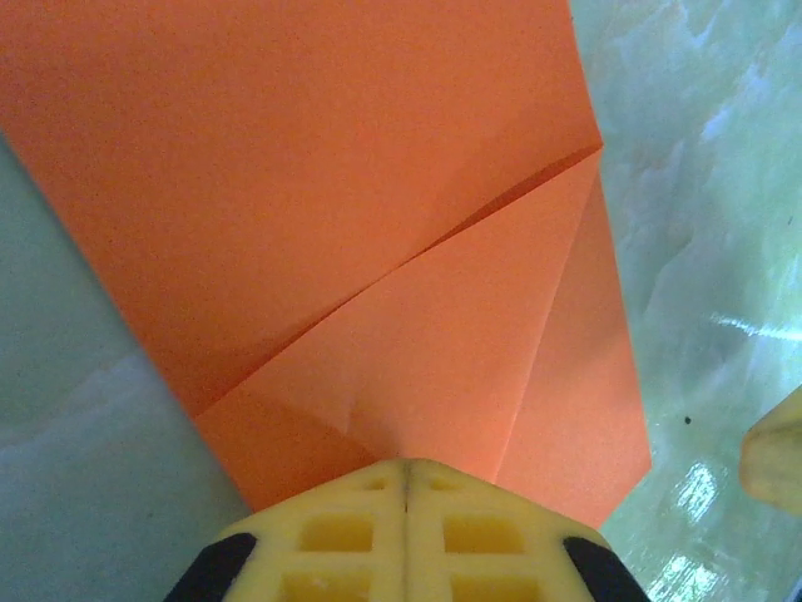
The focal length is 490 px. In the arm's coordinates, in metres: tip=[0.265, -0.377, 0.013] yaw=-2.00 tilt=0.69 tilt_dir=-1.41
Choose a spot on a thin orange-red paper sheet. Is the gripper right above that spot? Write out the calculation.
Thin orange-red paper sheet: at (332, 206)
Going straight down, the gripper lands at: (406, 454)
Error right in the image ≈ -0.016 m
Error up in the image ≈ 0.048 m
Image right, in the arm's axes = (cos(yaw), sin(yaw)) = (cos(-2.00), sin(-2.00)) = (-0.416, -0.909)
Image up, in the arm's axes = (-sin(yaw), cos(yaw)) = (0.909, -0.416)
Move = error right × image right + error up × image up = -0.016 × (-0.416, -0.909) + 0.048 × (0.909, -0.416) = (0.050, -0.005) m
Goal = tip + move = (0.265, -0.377) + (0.050, -0.005) = (0.315, -0.382) m
Distance to move = √(0.050² + (-0.005)²) = 0.050 m
Lined up (within 0.02 m)? 0.050 ≥ 0.02, so no
